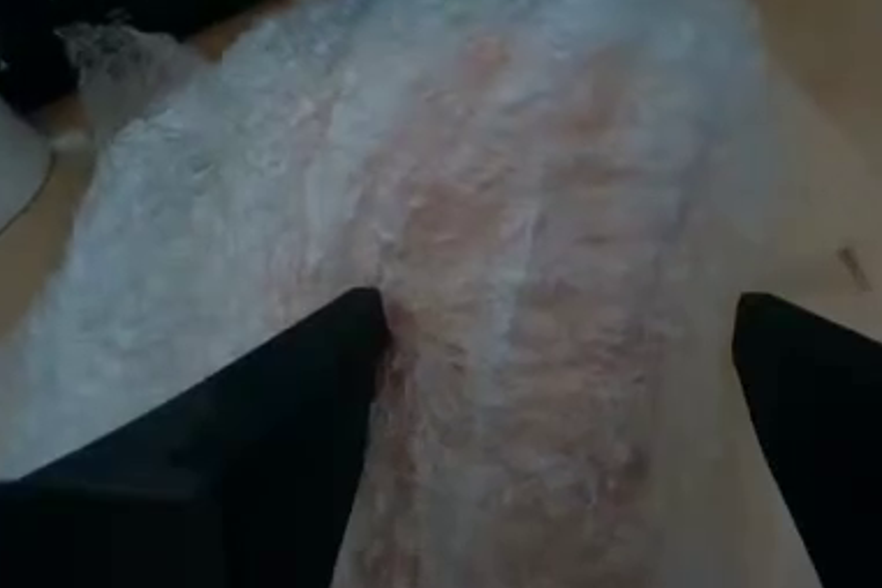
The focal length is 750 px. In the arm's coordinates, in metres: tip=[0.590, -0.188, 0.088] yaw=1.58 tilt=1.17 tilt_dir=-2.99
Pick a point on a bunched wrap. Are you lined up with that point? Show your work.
Bunched wrap: pixel (552, 445)
Where the gripper would land, going straight down: (557, 326)
Offset right in the image ≈ -0.004 m
Offset up in the image ≈ -0.014 m
Image right, in the arm's axes = (cos(yaw), sin(yaw)) = (cos(1.58), sin(1.58)) = (-0.009, 1.000)
Image up, in the arm's axes = (-sin(yaw), cos(yaw)) = (-1.000, -0.009)
Move = offset right · image right + offset up · image up = -0.004 · (-0.009, 1.000) + (-0.014) · (-1.000, -0.009) = (0.014, -0.004) m
Goal = tip + move = (0.590, -0.188) + (0.014, -0.004) = (0.604, -0.192) m
Distance to move = √(0.014² + (-0.004)²) = 0.015 m
Lined up (within 0.02 m)? 0.015 < 0.02, so yes
